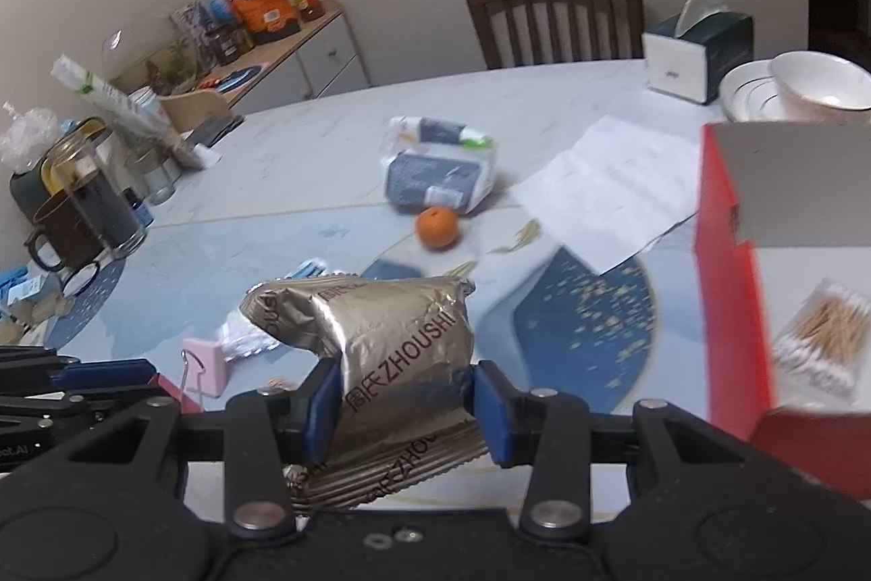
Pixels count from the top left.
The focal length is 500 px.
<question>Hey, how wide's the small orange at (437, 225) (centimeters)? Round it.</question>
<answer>roughly 4 centimeters</answer>
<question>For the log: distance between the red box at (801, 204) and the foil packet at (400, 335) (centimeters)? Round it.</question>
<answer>Around 32 centimeters.</answer>
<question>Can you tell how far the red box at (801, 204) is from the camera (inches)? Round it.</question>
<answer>Roughly 11 inches from the viewpoint.</answer>
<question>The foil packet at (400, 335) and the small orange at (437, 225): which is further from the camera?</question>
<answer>The small orange is farther.</answer>
